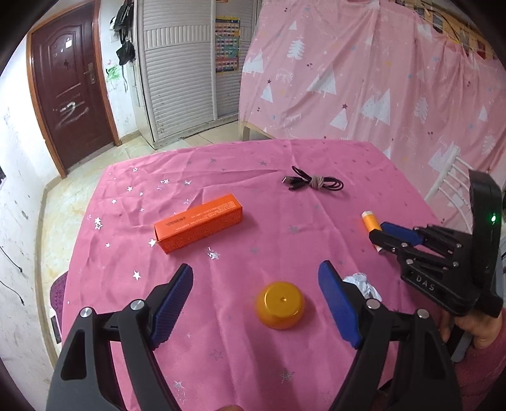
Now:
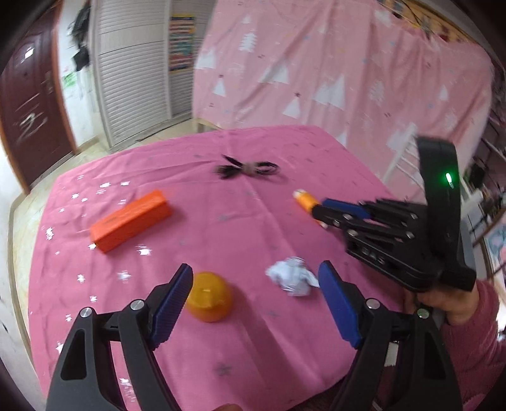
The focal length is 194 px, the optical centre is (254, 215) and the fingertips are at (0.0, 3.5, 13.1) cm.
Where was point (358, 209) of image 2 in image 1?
[412, 235]
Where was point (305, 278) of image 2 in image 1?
[372, 293]
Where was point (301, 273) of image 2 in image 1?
[369, 289]
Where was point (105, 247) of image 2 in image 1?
[169, 247]
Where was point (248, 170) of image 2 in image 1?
[315, 184]
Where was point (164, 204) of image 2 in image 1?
[239, 210]
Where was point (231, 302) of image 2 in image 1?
[302, 312]
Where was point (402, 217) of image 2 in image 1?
[449, 246]
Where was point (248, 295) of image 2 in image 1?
[316, 306]
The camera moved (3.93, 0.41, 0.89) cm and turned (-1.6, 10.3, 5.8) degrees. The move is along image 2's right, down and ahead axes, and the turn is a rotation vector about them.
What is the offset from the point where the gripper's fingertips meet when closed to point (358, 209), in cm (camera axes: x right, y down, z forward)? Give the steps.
In image 1: (412, 235)
Lens distortion: too large to triangulate
Depth by eye ≈ 18.4 cm
Right of the camera ≈ 10.9 cm
Down from the camera ≈ -0.6 cm
From the fingertips = (right, down, depth) − fingertips = (10.9, -0.6, 18.4) − (0.0, 3.5, 13.1) = (10.9, -4.1, 5.3) cm
If I closed now, would that point be between the fingertips? no
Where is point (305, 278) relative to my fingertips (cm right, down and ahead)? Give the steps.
In image 1: (372, 293)
Lens distortion: too large to triangulate
Depth by eye ≈ 14.3 cm
Right of the camera ≈ 4.0 cm
Down from the camera ≈ 4.9 cm
From the fingertips = (right, down, depth) − fingertips = (4.0, 4.9, 14.3) − (0.0, 3.5, 13.1) = (4.0, 1.4, 1.2) cm
If I closed now, would that point be between the fingertips? maybe
